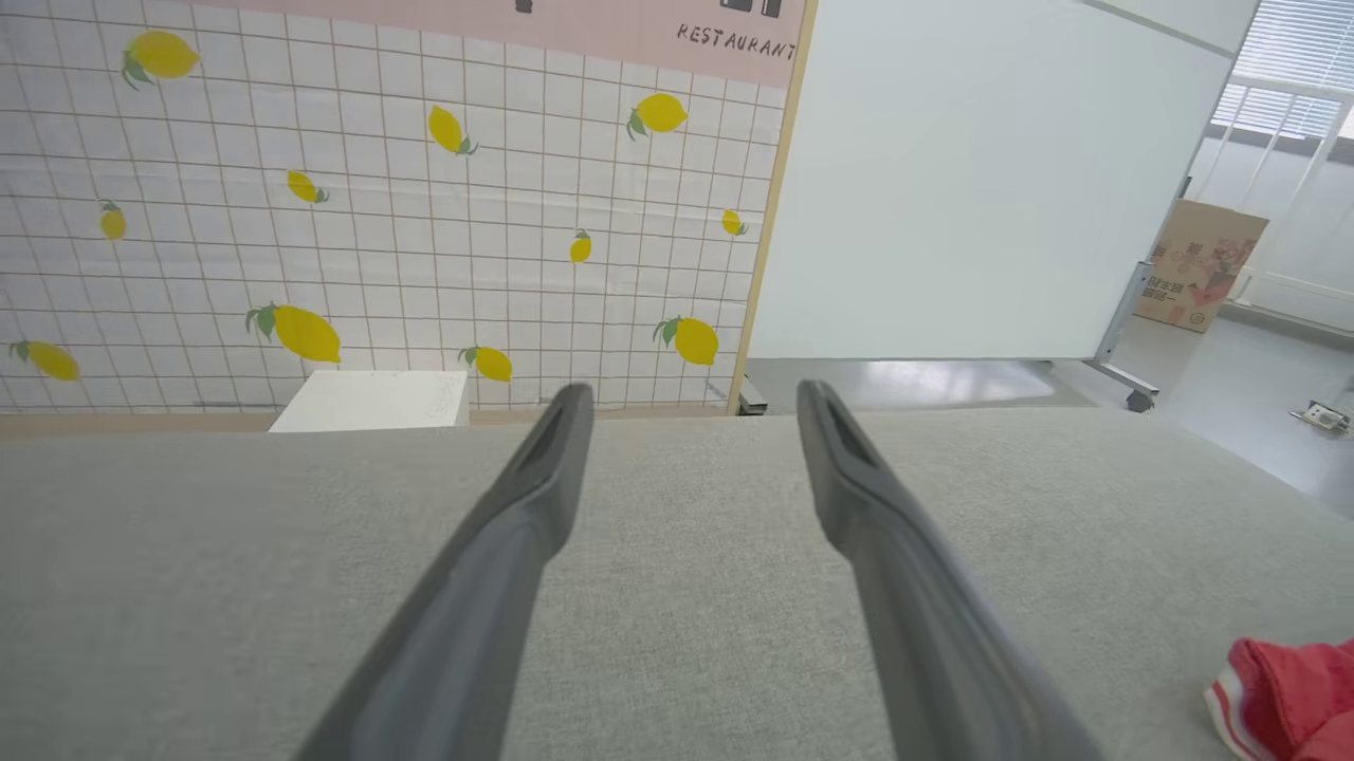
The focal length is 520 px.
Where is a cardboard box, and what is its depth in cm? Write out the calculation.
Position in the image: (1210, 236)
Edge pixels: (1169, 322), (1224, 208)
Span in pixels = √((1224 − 1169)² + (322 − 208)²) = 127 px
Actual span ≈ 47.8 cm
Distance from the camera = focal length × actual span ÷ span in pixels = 520 × 47.8 ÷ 127 = 195.7 cm
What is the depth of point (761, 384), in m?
1.256
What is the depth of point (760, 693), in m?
0.196
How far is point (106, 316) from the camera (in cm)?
67.2
